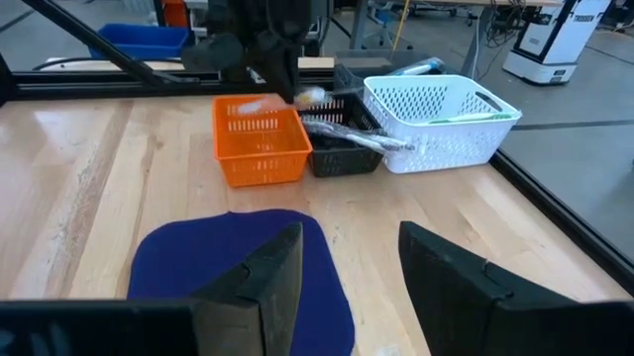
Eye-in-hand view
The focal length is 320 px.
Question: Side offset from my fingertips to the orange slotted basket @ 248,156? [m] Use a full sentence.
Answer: The lateral move that lines the hand up with the orange slotted basket @ 248,156 is 0.090 meters to the left.

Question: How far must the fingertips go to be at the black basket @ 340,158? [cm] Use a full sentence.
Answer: The black basket @ 340,158 lies roughly 29.9 centimeters from the fingertips.

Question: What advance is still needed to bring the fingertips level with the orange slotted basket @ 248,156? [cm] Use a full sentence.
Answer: The gripper's remaining advance to be level with the orange slotted basket @ 248,156 is 25.1 centimeters.

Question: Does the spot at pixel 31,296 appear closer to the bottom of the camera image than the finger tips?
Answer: Yes.

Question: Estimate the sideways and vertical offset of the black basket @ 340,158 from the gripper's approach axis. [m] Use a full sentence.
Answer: The in-plane displacement from the gripper axis to the black basket @ 340,158 amounts to 0.016 meters to the right and 0.062 meters down.

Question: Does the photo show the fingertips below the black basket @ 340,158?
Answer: Yes.

